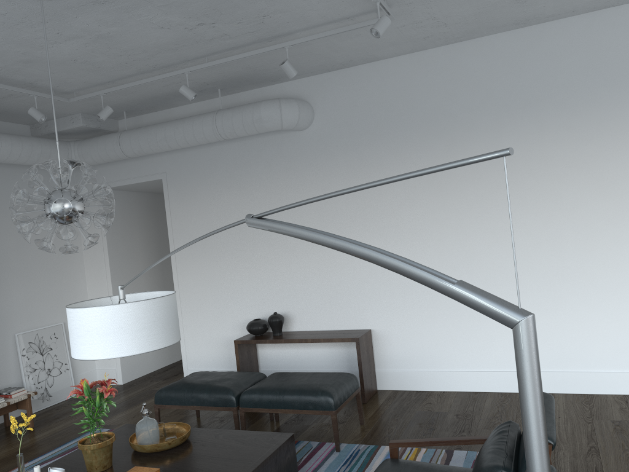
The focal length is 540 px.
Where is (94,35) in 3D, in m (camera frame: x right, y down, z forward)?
(-1.59, -1.45, 3.94)

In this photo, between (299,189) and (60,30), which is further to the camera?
(299,189)

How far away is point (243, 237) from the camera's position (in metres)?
5.98

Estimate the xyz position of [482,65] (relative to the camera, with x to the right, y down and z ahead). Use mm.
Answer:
(1514, -1536, 4910)

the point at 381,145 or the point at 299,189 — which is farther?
the point at 299,189

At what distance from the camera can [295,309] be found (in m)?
5.78

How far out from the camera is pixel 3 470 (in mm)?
4397

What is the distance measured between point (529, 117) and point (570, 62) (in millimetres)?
540

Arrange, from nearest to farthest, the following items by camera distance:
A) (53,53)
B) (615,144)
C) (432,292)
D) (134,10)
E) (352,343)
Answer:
(134,10) < (53,53) < (615,144) < (432,292) < (352,343)

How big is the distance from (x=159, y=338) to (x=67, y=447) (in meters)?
3.34

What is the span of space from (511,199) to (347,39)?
2.01 metres

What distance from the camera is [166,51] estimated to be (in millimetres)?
4403

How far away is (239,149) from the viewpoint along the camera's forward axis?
5.94 m

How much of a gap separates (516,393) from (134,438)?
3304mm

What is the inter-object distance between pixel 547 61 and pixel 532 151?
77cm

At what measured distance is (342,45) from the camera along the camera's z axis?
4.71 m

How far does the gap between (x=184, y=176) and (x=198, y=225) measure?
59 centimetres

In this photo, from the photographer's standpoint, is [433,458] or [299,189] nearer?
[433,458]

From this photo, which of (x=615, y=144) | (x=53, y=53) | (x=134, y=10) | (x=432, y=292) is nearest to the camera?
(x=134, y=10)

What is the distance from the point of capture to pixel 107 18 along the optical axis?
3656 millimetres

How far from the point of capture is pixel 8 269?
5.94 meters

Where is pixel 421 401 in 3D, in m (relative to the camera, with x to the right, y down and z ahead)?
(0.97, 1.51, 4.97)

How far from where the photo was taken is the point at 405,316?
5.31 meters
